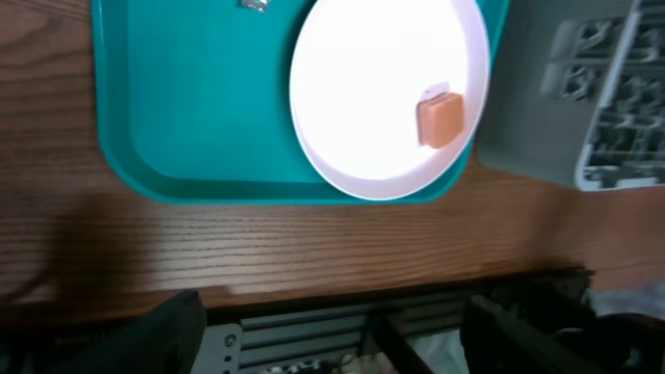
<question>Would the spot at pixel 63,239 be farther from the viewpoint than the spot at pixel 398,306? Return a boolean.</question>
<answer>false</answer>
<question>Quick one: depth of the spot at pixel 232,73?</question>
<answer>23.1 cm</answer>
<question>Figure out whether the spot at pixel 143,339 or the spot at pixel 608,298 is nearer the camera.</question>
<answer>the spot at pixel 143,339</answer>
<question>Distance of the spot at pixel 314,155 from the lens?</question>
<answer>26.2 cm</answer>
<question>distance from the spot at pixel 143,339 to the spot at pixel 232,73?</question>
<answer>20.0 cm</answer>
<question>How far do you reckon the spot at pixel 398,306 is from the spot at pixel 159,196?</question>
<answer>25.9 cm</answer>
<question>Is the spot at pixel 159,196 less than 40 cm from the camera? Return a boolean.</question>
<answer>true</answer>
